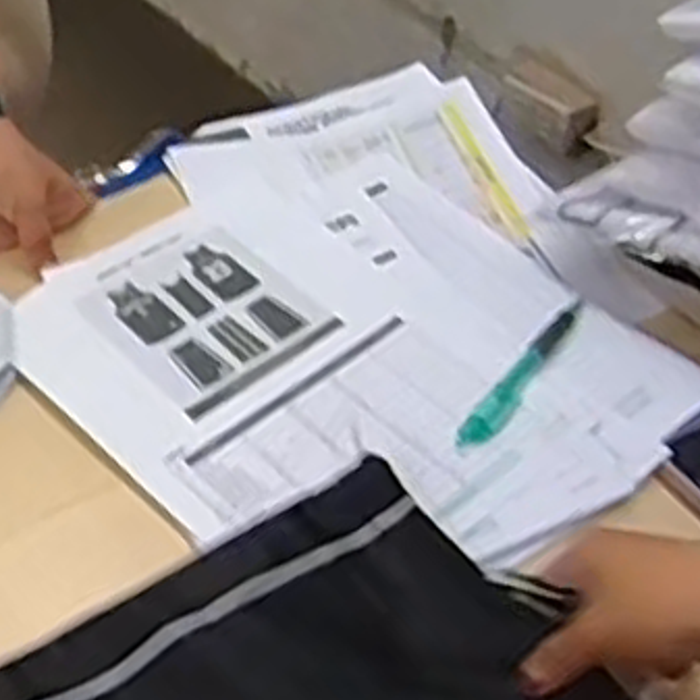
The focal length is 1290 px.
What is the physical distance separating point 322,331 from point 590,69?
1.07 m

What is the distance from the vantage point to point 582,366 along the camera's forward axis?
742mm

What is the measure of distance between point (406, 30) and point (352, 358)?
1271 millimetres

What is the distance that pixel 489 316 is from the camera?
30.28 inches

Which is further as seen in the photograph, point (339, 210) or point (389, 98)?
point (389, 98)

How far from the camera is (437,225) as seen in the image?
0.82 metres

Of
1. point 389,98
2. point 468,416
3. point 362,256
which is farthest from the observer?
point 389,98

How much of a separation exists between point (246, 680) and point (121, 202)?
0.36 metres

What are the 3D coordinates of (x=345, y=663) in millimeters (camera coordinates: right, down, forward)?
(-2, 142, 581)

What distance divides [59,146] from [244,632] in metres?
2.03

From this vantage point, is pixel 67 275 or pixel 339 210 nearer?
pixel 67 275

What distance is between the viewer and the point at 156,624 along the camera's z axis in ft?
1.94

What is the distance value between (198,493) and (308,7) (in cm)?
158.1

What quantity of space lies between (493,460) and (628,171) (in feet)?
0.61

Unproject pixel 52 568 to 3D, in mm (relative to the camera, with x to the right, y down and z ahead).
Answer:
(-145, 107, 617)

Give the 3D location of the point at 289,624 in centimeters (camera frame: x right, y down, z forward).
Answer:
(-2.8, 12.8, 59.7)

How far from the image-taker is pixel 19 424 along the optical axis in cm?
67.3

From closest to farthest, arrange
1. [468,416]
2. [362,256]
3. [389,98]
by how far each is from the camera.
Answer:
[468,416]
[362,256]
[389,98]

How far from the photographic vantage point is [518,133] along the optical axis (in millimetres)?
1732

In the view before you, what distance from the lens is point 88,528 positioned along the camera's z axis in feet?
2.08

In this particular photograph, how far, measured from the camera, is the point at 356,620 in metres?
0.60

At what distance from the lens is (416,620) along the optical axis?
0.60 m
